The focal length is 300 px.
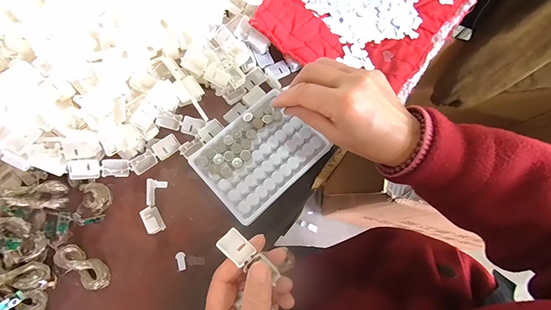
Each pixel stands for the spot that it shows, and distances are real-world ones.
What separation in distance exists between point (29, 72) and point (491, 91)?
810mm

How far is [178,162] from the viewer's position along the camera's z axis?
0.331 meters

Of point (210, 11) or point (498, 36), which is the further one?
point (498, 36)

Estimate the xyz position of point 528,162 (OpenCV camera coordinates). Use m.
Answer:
(0.208, 0.006, 0.255)

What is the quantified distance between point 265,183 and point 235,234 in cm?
8.6

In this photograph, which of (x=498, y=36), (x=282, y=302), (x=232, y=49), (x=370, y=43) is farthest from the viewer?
(x=498, y=36)

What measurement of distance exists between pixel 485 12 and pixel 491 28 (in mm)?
35

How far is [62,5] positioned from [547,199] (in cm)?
48.2

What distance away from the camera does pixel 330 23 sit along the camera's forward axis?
1.248 ft

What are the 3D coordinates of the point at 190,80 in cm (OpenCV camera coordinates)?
(-9.5, -8.3, 32.9)

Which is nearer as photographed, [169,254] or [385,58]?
[169,254]

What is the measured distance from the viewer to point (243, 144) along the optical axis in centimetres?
31.9

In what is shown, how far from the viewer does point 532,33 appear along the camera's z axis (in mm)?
544

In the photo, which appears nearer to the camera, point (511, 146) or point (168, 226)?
point (511, 146)

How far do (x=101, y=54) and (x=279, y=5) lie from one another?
0.205 meters

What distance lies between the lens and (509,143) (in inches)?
10.05

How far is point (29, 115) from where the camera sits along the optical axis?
10.61 inches

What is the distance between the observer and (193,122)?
33.5 centimetres

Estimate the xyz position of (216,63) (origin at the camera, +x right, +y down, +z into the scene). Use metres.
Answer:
(-0.066, -0.103, 0.333)

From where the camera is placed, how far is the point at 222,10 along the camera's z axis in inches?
14.20

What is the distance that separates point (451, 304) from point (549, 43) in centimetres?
51.8

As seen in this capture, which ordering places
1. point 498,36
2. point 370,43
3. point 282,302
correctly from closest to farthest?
point 282,302, point 370,43, point 498,36

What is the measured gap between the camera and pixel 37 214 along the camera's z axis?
0.289m
